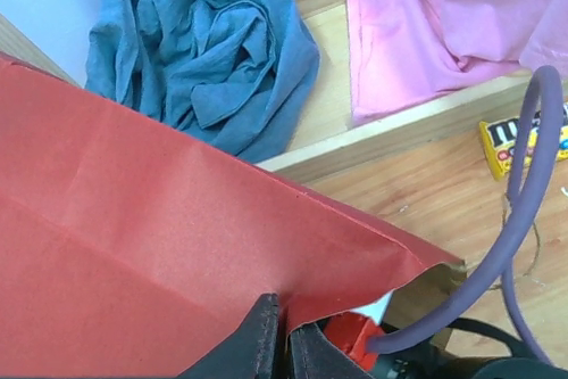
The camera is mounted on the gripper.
I need the image direction: is the cloth seen at (x=213, y=56) up or down from the paper bag seen at (x=91, y=244) in this shot?
Options: down | up
Answer: up
Name the horizontal side of the paper bag seen at (x=91, y=244), as seen in the picture, where the gripper is.
Options: right | left
Answer: right
Which horizontal direction in the frame should the gripper slide to line up with the cloth seen at (x=213, y=56)?
Options: right | left
Answer: left
Moving the paper bag seen at (x=91, y=244) so it sits at the cloth seen at (x=213, y=56): farther from the camera, or closer to the camera?
Options: closer | farther
Answer: farther
